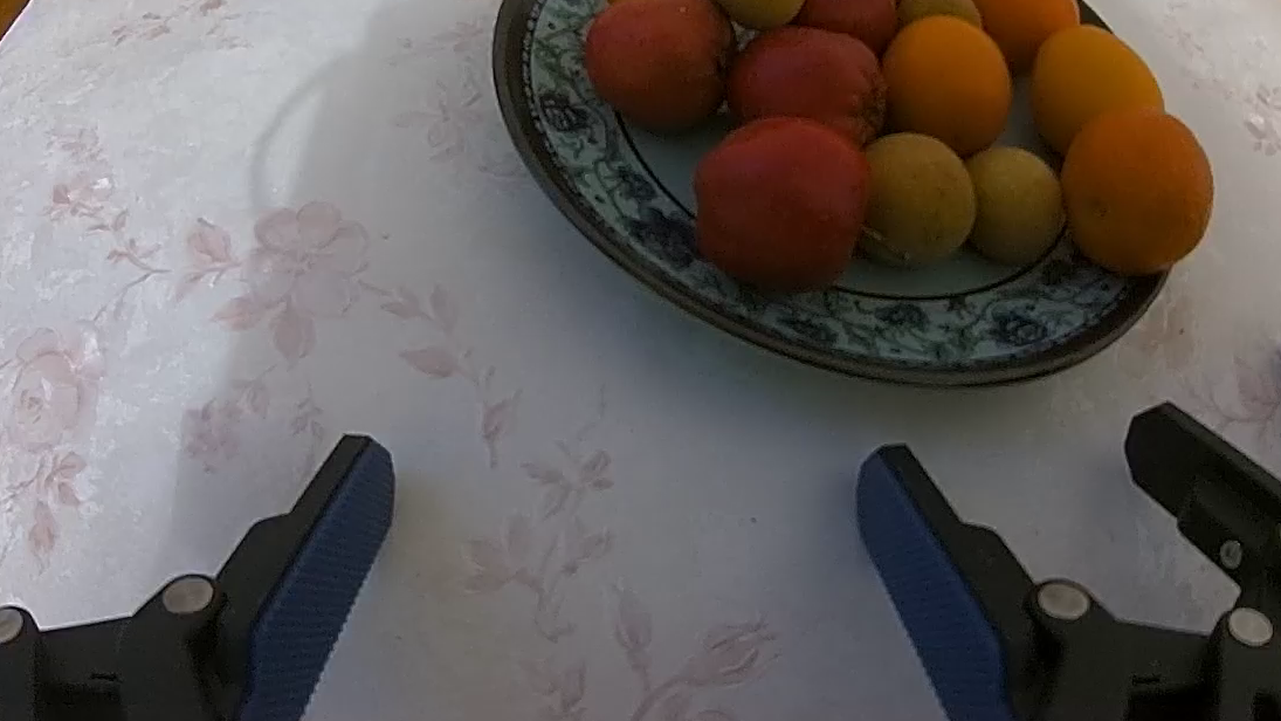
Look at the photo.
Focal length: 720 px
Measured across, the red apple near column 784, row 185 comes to 1.1 in.
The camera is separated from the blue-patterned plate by 5.1 in.
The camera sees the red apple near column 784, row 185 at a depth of 4.6 in.
